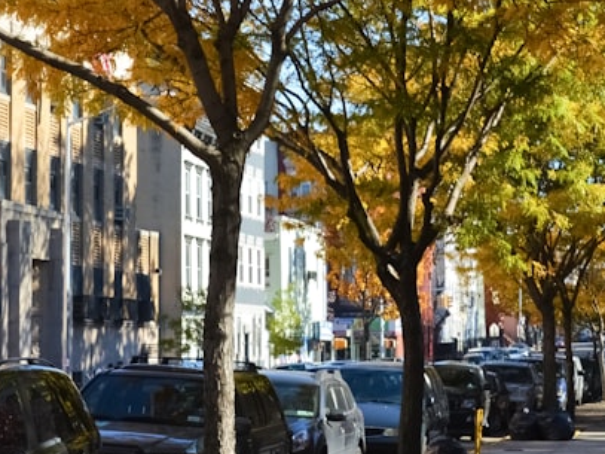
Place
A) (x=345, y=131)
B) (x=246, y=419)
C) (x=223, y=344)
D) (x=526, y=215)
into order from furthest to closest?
(x=526, y=215)
(x=345, y=131)
(x=246, y=419)
(x=223, y=344)

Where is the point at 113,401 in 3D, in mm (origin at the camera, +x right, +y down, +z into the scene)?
(-1857, 1708, 17479)

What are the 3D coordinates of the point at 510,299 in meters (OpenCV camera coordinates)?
(7.43, 2.59, 63.42)

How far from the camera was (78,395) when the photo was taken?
13.6 metres

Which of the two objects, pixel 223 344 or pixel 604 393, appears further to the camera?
pixel 604 393

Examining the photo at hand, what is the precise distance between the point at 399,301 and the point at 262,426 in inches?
149

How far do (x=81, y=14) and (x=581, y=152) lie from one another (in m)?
21.0

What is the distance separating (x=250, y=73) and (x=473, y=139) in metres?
6.19

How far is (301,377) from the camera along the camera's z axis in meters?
22.3

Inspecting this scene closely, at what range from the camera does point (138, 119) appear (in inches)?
874

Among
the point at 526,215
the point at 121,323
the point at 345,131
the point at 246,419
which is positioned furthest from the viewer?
the point at 121,323

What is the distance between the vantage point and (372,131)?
24.1 metres

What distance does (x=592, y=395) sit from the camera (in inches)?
2509

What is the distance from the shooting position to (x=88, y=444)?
521 inches

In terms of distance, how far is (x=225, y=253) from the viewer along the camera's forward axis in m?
13.0

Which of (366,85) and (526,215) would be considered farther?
(526,215)

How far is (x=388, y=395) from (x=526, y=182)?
14.5 feet

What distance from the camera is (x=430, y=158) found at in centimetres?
2144

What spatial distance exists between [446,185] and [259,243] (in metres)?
49.2

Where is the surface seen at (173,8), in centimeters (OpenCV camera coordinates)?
(-97, -165, 1328)

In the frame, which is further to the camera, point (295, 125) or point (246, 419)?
point (295, 125)

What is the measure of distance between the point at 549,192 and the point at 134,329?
31.5m

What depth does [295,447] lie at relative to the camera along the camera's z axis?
20.3 m
